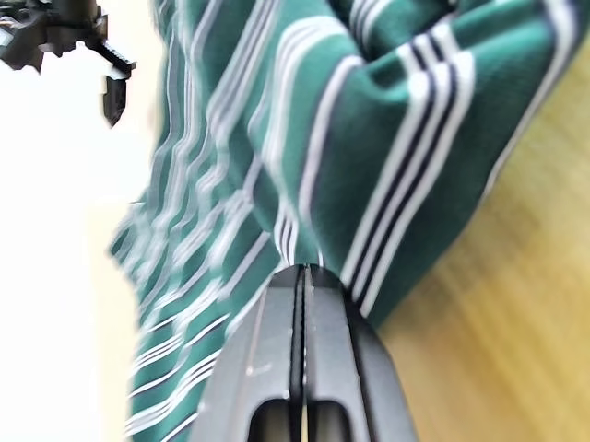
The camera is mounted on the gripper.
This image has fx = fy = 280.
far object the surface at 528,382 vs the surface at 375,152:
the surface at 528,382
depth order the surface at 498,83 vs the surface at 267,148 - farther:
the surface at 267,148
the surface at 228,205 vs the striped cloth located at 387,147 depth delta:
8.8 centimeters
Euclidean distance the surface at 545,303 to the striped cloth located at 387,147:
7.5 centimeters
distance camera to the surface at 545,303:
9.1 centimeters
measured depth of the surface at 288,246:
11.5 centimeters
